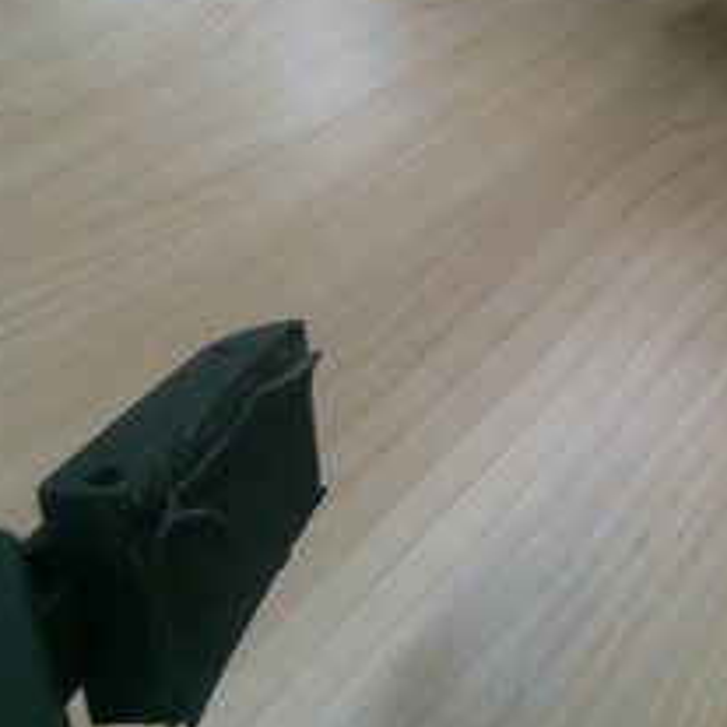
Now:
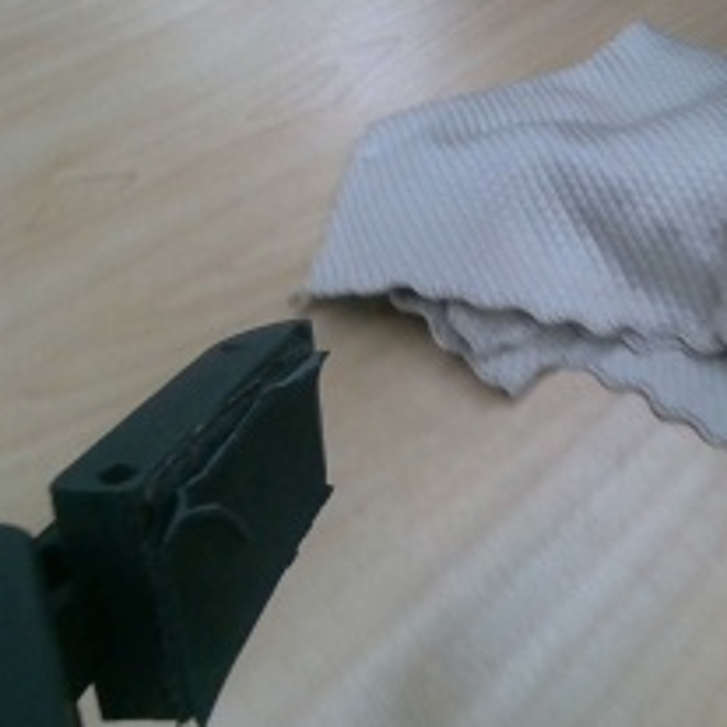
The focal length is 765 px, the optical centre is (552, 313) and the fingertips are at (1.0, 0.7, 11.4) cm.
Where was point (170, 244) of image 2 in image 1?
[69, 171]
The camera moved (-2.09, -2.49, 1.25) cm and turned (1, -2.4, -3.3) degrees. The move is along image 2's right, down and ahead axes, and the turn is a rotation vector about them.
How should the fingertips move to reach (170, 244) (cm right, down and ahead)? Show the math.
Match in image 1: (69, 171)
Lens distortion: small
With the camera's turn undone = (69, 171) rotated by (-1, 2.4, 3.3) degrees = (122, 162)
Disparity in y = 162 − 244 = -82 px
Pixels from centre = 162 − 313 = -151 px
Depth = (focal length × move down − pixels from centre × move ahead) ÷ disparity = (765 × (-2.49) − (-151) × 1.25) ÷ (-82) = (-1904.85 − (-188.75)) ÷ (-82) = -1716.1 ÷ (-82) = 20.9 cm
Right of the camera = (x − centre x) × depth ÷ focal length = (170 − 552) × 20.9 ÷ 765 = -10.4 cm
Down from the camera = (y − centre y) × depth ÷ focal length = (244 − 313) × 20.9 ÷ 765 = -1.9 cm
Offset = (right, down, depth) − fingertips = (-10.4, -1.9, 20.9) − (1.0, 0.7, 11.4) = (-11.4, -2.6, 9.5) cm
Would the fingertips close on that exact spot? no
